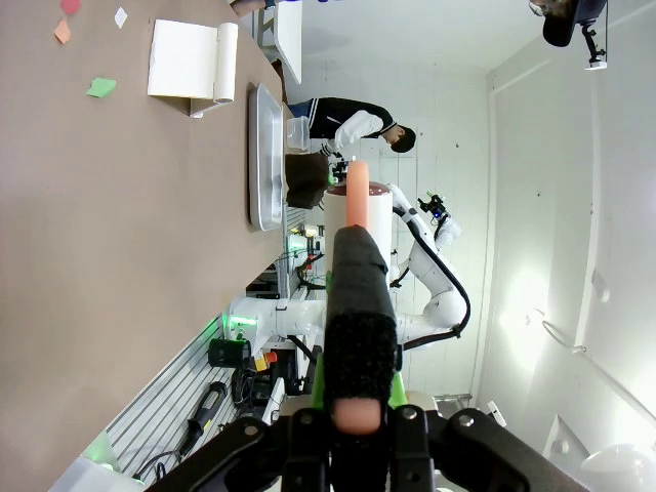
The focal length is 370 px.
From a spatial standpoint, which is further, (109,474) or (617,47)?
(617,47)

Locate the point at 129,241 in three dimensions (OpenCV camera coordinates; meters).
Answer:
(-0.214, -0.011, 0.363)

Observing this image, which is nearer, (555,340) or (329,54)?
(555,340)

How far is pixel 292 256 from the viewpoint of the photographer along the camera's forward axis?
2382 mm

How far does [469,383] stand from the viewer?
14.523 ft

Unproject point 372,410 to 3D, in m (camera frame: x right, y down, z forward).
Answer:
(0.012, 0.042, 0.092)

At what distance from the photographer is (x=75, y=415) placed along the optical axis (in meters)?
0.248

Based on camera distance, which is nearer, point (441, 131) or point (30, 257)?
point (30, 257)

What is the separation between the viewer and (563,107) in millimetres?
2332

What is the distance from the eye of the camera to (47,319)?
230 mm

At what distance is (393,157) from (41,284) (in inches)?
171.12

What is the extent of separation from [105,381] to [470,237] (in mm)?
4408

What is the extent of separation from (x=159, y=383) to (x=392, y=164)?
4.028m

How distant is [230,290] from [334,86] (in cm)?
411.7

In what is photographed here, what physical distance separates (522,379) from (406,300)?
1.687 metres

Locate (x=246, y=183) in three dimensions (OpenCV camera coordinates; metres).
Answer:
(-0.185, -0.152, 0.817)

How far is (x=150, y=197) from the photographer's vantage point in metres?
0.406

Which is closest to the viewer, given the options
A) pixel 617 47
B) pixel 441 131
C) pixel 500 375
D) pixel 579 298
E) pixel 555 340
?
pixel 617 47

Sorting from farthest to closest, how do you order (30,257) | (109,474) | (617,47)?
(617,47) → (109,474) → (30,257)

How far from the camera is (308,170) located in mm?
966

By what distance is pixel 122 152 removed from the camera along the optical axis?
33.7 centimetres

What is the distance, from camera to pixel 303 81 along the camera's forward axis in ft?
14.120

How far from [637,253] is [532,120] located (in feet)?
5.880
